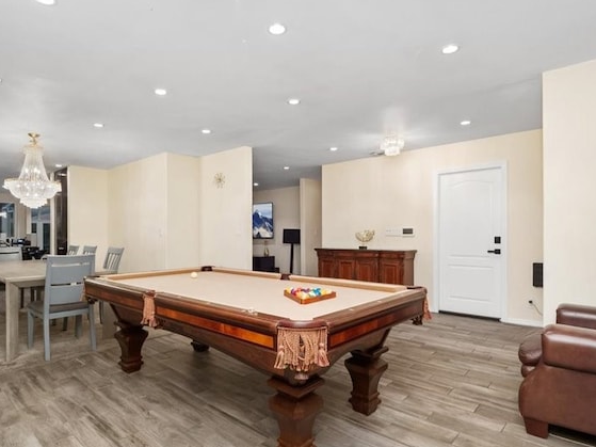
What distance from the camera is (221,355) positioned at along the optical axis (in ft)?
11.0

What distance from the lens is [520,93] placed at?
11.3 ft

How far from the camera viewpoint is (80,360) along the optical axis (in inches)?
125

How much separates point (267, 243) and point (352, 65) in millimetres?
7620

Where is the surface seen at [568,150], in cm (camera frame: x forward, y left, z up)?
(285, -210, 56)

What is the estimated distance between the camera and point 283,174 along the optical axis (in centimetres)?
791

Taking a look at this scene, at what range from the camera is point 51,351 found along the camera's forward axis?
338 cm

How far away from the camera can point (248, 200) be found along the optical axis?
17.7ft

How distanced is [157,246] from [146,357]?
113 inches

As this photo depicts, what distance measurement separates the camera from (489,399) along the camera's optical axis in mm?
2565

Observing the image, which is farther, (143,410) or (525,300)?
(525,300)

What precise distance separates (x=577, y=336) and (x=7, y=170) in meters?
9.02

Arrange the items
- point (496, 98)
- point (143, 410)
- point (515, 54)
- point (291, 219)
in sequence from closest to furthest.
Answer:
point (143, 410) < point (515, 54) < point (496, 98) < point (291, 219)

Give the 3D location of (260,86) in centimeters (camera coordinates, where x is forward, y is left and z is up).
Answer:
(320, 34, 123)

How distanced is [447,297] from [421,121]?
268cm

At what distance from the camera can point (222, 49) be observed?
2.53 meters

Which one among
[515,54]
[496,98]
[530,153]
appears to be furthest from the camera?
[530,153]

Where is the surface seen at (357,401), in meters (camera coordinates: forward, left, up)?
(2.34, -0.39, -1.19)

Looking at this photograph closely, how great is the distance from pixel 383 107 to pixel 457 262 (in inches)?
109

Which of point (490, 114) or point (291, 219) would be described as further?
point (291, 219)

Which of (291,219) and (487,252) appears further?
(291,219)

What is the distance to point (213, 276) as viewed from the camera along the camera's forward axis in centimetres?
334

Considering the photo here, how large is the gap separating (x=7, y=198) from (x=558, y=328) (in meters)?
13.4
